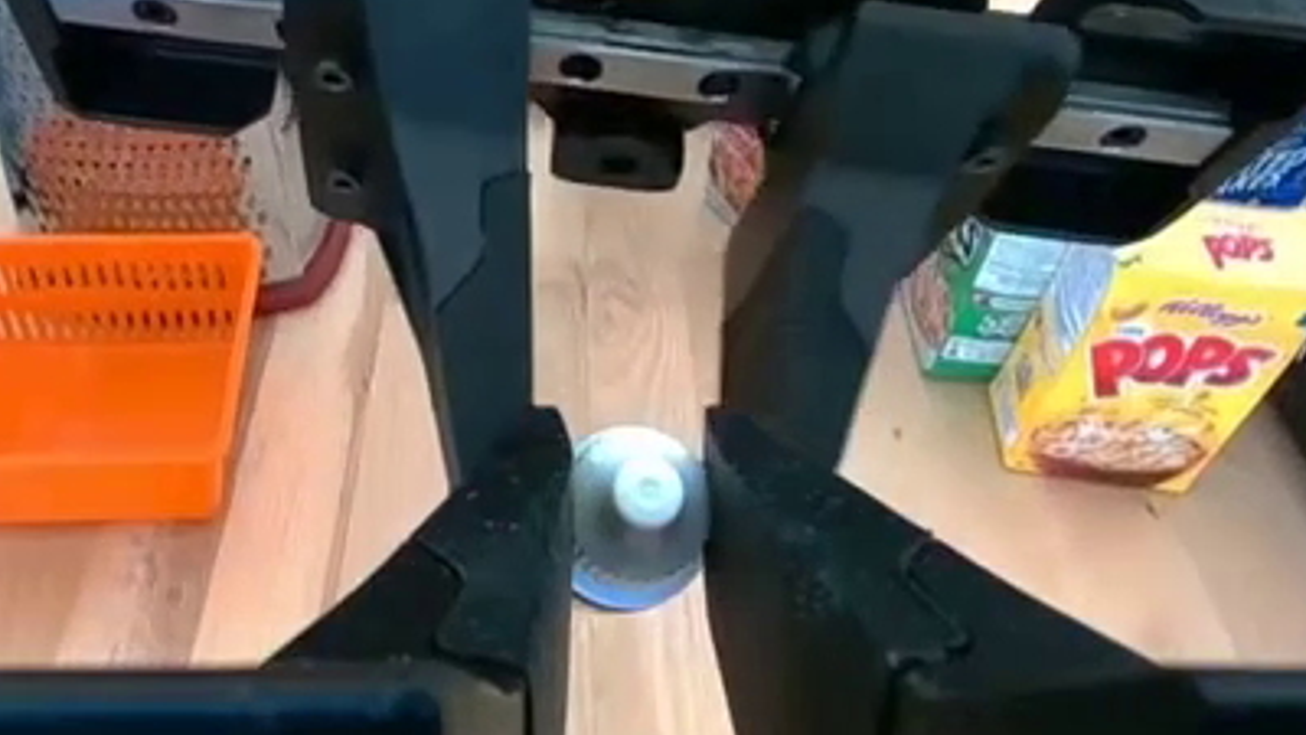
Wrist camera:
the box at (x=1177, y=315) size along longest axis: 13.0 centimeters.
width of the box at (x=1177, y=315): 9.1 centimeters.
